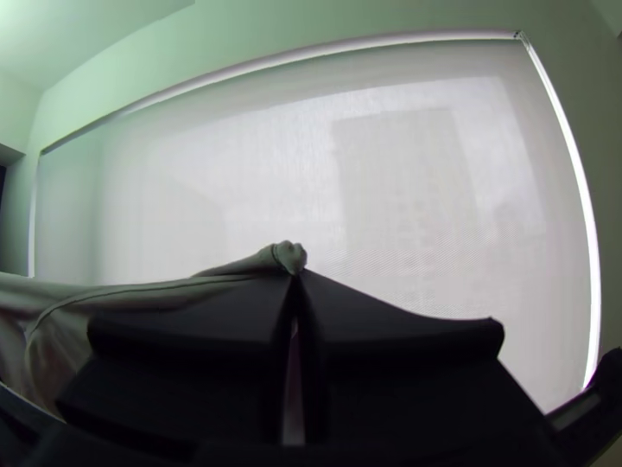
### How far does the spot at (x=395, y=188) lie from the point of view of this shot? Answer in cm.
61.0 centimetres.

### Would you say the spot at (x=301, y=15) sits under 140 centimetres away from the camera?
Yes

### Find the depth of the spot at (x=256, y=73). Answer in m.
The spot at (x=256, y=73) sits about 0.705 metres away.

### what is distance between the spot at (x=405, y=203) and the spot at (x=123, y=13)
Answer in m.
Somewhere around 1.047 metres.

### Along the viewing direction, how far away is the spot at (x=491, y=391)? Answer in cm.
I'd say 3.5 centimetres.

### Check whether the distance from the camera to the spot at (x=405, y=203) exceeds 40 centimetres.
Yes

